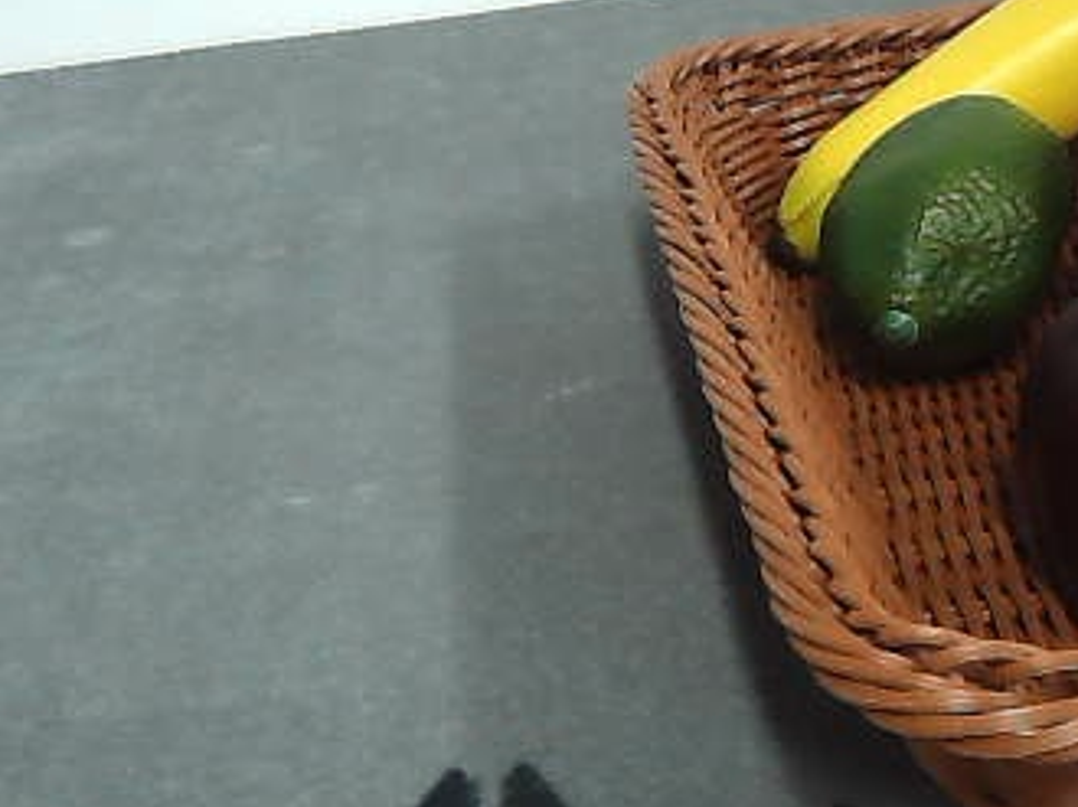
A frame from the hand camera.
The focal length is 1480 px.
| required jaw opening for the green fruit at (x=948, y=217) | 2 inches |
